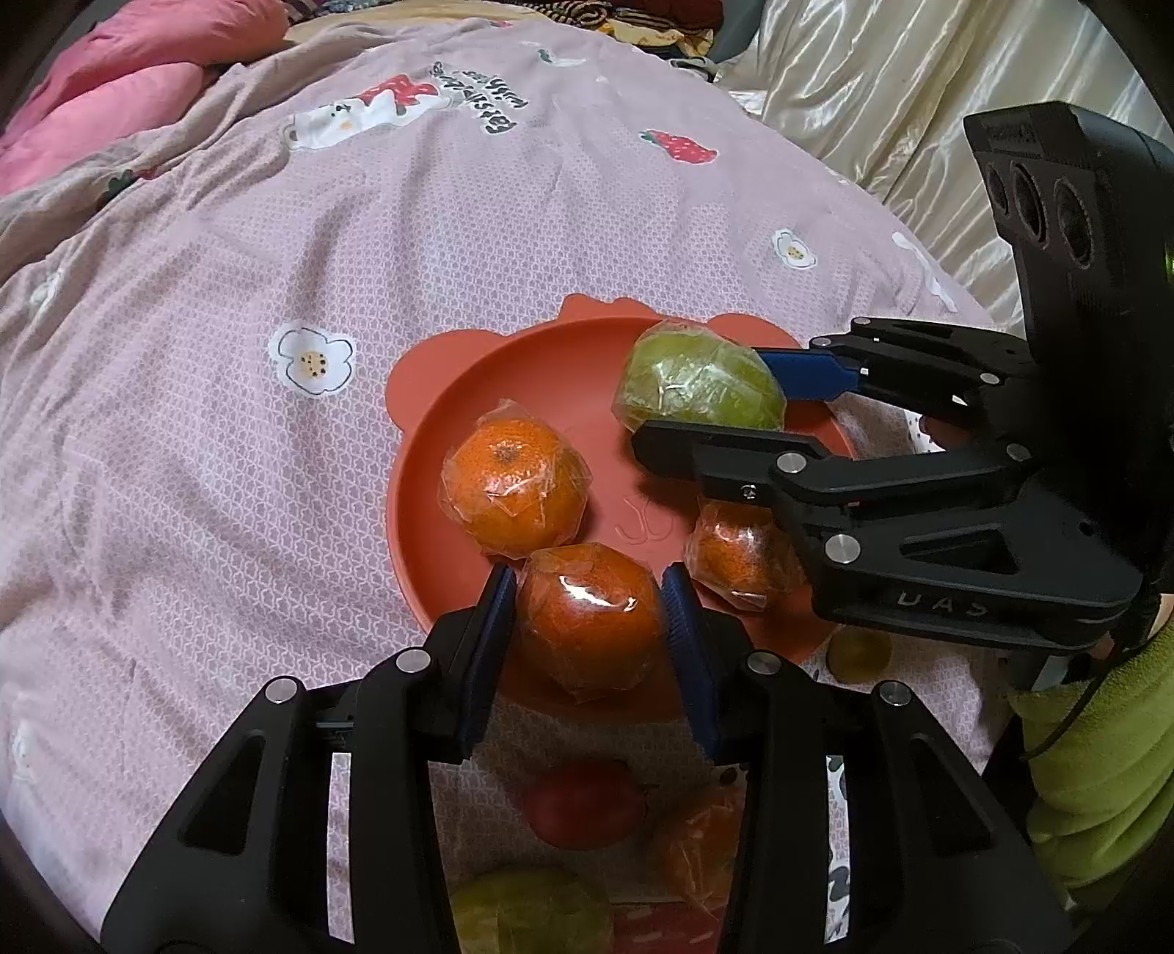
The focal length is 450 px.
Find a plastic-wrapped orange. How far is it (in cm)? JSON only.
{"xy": [588, 604], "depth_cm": 10.0}
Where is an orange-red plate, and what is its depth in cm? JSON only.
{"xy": [560, 369], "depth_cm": 15.7}
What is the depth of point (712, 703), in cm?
7.1
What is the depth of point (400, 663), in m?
0.074
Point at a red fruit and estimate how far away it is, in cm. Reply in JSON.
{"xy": [588, 803], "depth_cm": 9.6}
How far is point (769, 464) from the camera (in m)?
0.104
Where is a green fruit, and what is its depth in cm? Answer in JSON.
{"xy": [682, 372], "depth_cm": 12.6}
